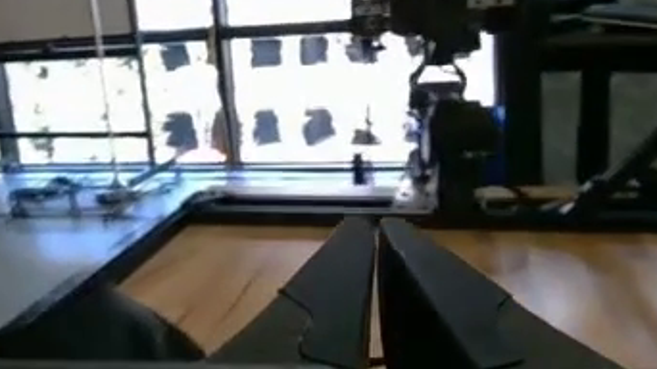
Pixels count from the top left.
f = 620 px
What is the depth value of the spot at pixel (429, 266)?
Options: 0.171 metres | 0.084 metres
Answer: 0.084 metres
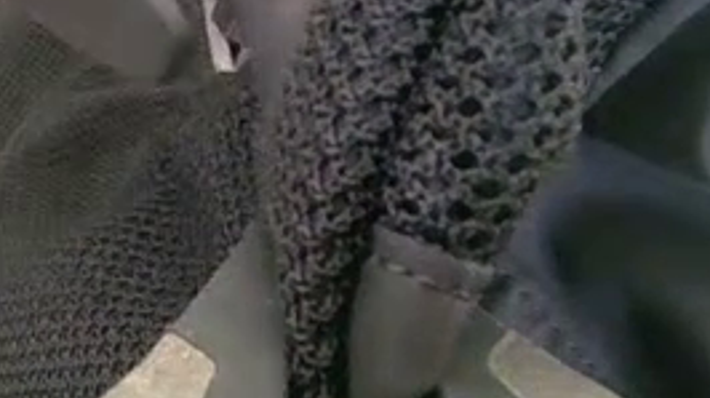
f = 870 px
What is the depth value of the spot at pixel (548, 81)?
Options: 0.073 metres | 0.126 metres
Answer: 0.073 metres
